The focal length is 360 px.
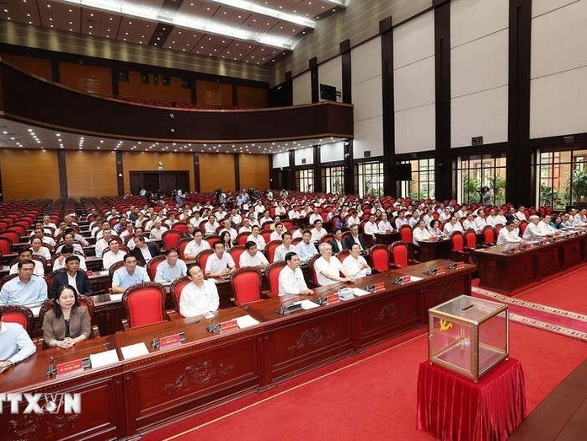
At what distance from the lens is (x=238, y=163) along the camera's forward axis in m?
28.2

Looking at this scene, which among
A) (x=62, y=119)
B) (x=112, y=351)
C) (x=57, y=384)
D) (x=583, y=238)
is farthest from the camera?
(x=62, y=119)

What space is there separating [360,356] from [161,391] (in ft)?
7.14

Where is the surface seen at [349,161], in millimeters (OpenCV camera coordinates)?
(3409, -3639, 22516)

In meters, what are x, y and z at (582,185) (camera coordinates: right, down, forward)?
(10.08, -1.21, 13.05)

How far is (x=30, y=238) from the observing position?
735 cm

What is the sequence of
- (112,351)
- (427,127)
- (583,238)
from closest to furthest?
1. (112,351)
2. (583,238)
3. (427,127)

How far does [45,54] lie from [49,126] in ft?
37.8

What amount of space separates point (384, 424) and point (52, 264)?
578 centimetres

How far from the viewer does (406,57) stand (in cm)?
1820

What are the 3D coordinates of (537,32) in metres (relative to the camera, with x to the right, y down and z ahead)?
(8.71, -6.71, 13.29)

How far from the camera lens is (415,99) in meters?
18.0

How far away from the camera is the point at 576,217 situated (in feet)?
33.1

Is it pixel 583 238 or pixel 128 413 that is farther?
pixel 583 238

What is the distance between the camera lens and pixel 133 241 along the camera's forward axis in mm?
7218

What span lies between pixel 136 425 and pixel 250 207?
11.9m

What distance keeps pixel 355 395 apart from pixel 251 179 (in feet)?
87.7

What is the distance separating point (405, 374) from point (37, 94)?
47.2 feet

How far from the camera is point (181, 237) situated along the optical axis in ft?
27.5

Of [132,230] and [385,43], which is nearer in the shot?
[132,230]

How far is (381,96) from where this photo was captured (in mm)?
19922

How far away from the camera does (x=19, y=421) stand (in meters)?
2.31

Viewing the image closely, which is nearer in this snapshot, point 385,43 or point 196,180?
point 385,43
